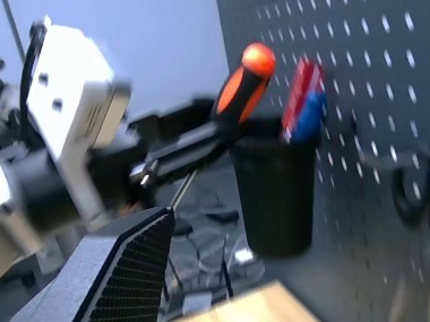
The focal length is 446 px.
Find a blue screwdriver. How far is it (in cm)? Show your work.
Position in the image: (306, 100)
Opposite edges: (289, 97), (324, 106)
Span in pixels = sqrt((324 - 289)^2 + (106 - 97)^2) = 36 px
True span ≈ 3.0 cm
Depth = focal length * true span / span in pixels = 446 * 3.0 / 36 = 37.2 cm
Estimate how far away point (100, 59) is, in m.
0.207
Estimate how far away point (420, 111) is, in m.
0.296
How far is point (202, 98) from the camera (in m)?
0.336
